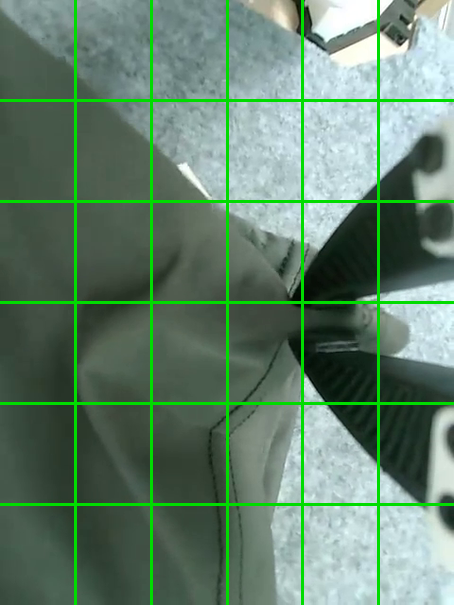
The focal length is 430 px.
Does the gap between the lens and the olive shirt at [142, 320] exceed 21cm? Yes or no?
No.

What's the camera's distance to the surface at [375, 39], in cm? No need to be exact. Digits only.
23

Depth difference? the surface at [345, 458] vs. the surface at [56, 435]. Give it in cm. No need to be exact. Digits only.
5

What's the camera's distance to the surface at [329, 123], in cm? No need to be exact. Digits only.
20

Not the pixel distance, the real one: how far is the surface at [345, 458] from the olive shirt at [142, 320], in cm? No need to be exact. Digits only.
10

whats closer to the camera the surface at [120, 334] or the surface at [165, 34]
surface at [120, 334]

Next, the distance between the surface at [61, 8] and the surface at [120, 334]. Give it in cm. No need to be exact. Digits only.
12

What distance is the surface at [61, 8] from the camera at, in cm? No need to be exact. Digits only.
16

